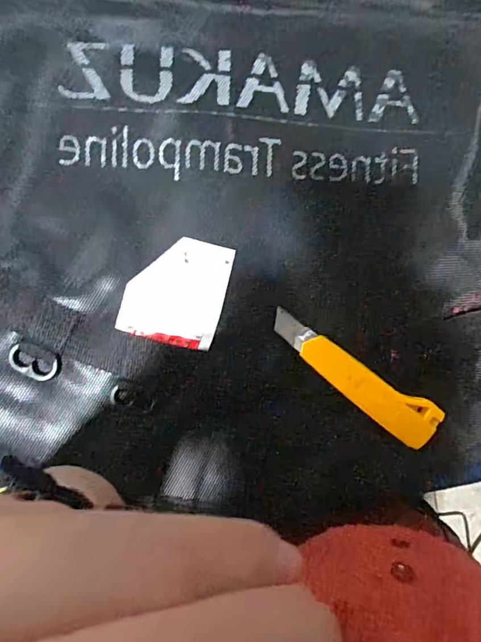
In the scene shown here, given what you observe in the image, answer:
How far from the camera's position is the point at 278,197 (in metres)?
0.386

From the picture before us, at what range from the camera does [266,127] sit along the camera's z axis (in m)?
0.382

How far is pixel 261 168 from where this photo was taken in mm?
384

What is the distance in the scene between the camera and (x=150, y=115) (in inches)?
14.63

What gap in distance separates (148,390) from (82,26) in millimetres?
314

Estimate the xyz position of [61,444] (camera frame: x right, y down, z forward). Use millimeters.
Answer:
(-143, 99, 355)

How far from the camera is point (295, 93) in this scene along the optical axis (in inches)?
15.19

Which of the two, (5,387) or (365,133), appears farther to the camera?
(365,133)

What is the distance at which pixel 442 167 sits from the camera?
1.309ft

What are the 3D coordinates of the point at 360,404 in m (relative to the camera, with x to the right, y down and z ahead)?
(0.099, 0.069, 0.364)

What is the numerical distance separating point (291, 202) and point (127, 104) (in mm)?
162

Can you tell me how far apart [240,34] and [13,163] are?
223mm

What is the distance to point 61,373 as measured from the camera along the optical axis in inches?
14.12

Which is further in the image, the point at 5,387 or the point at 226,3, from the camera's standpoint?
the point at 226,3

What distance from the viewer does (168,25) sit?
1.239 ft

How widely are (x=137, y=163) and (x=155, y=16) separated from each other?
0.131 m

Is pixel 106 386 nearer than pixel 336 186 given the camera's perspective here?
Yes

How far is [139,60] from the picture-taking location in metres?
0.373

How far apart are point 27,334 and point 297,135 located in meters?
0.283

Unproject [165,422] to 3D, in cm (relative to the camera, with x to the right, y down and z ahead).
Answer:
(-6.1, 8.2, 35.9)

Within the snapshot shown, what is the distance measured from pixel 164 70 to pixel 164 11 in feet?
0.185
